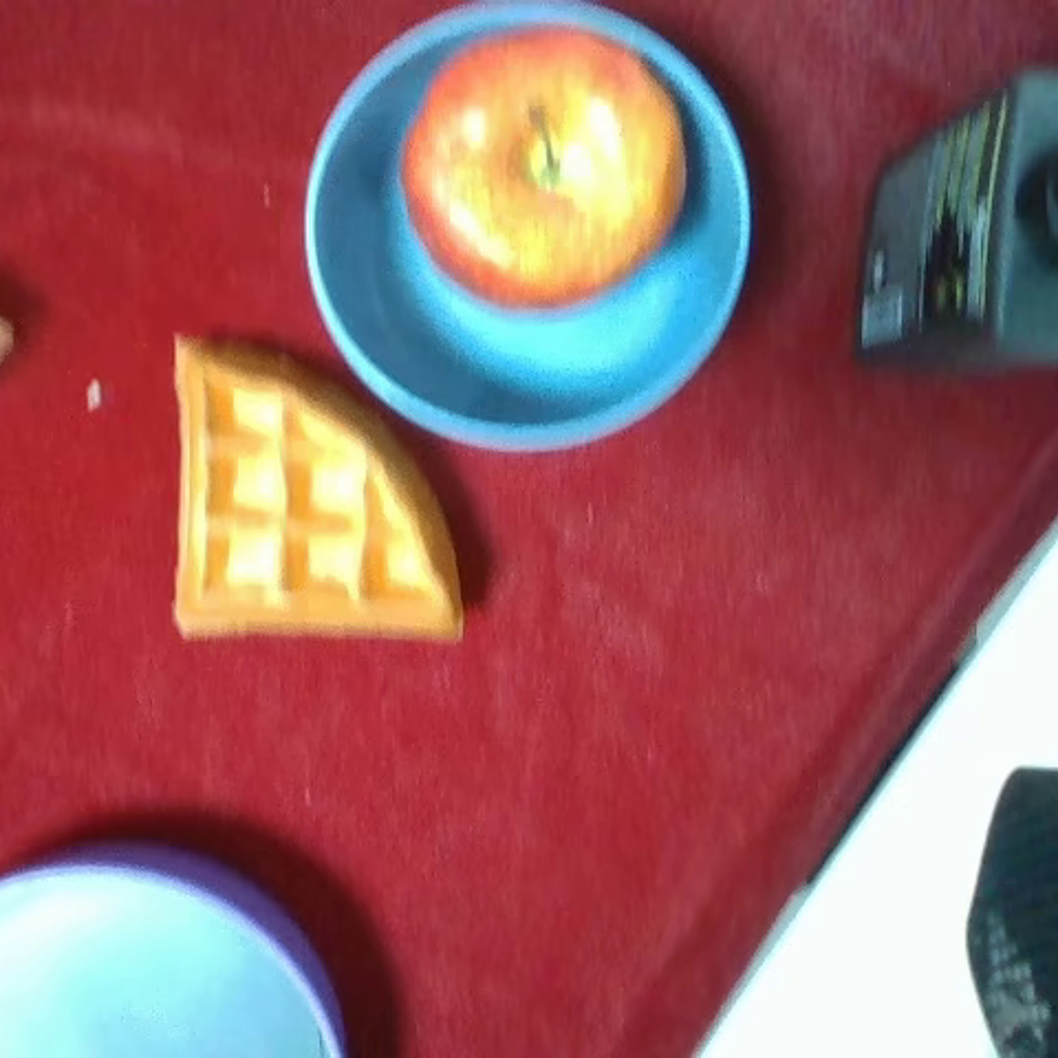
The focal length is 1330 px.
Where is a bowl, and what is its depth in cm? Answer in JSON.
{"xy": [490, 375], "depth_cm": 39.5}
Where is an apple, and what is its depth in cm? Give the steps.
Position in the image: (543, 175)
Endpoints: (402, 167), (684, 167)
Size in pixels = 684 - 402 = 282 px
Real size ≈ 7.0 cm
Depth = focal length × real size / size in pixels = 1330 × 7.0 / 282 = 33.0 cm
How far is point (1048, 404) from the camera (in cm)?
39.9
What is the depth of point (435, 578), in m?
0.374
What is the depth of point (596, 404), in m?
0.368
